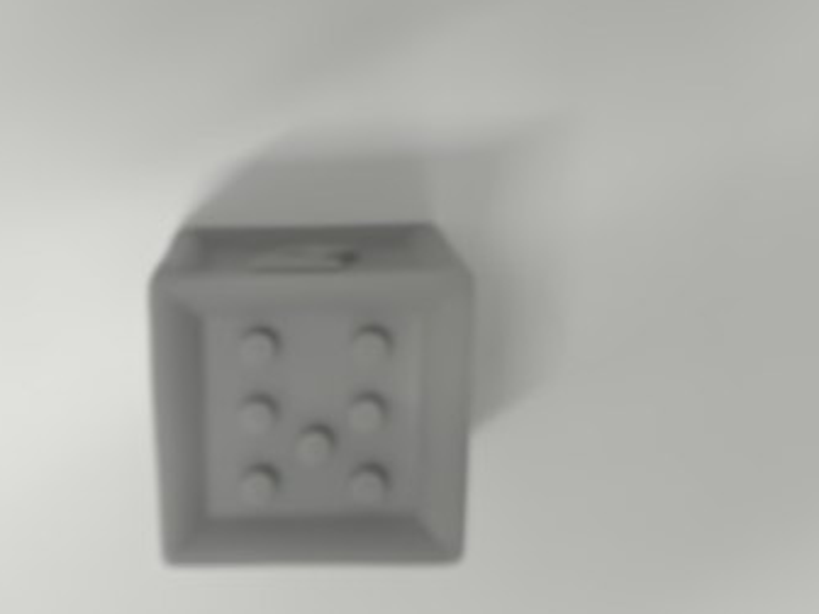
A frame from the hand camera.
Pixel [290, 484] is 4.9 centimeters above the table.
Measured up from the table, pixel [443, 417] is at 5.1 centimeters.
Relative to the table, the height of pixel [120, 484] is 0.0 centimeters.
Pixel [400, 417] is 4.9 centimeters above the table.
